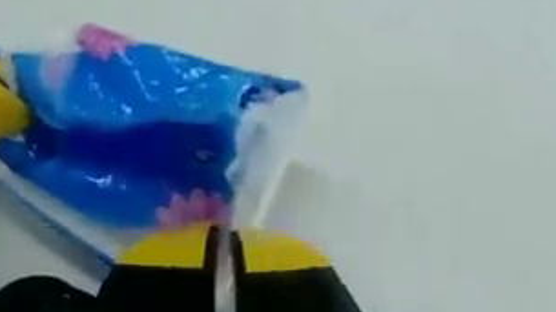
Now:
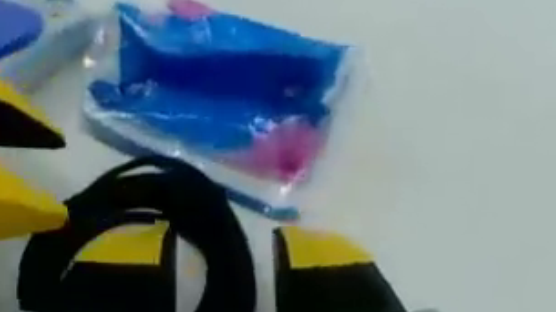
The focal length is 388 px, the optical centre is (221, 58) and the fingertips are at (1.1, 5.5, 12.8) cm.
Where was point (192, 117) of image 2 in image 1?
[99, 180]
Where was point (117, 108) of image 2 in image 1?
[21, 172]
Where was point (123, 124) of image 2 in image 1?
[27, 190]
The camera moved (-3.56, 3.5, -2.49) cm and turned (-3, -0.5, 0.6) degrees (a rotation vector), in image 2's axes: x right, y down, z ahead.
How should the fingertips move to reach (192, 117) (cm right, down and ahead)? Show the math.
Same point in image 1: (99, 180)
Lens distortion: too large to triangulate
Depth by eye ~ 18.6 cm
Right of the camera = (x - centre x) * depth / focal length = (192 - 221) * 18.6 / 388 = -1.4 cm
Down from the camera = (y - centre y) * depth / focal length = (117 - 58) * 18.6 / 388 = 2.8 cm
Offset = (right, down, depth) - fingertips = (-1.4, 2.8, 18.6) - (1.1, 5.5, 12.8) = (-2.5, -2.7, 5.8) cm
Between the fingers? no
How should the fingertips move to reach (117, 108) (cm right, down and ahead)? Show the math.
Same point in image 1: (21, 172)
Lens distortion: too large to triangulate
Depth by eye ~ 19.8 cm
Right of the camera ~ -5.5 cm
Down from the camera ~ 2.7 cm
Offset = (right, down, depth) - fingertips = (-5.5, 2.7, 19.8) - (1.1, 5.5, 12.8) = (-6.6, -2.8, 7.0) cm
Between the fingers? no
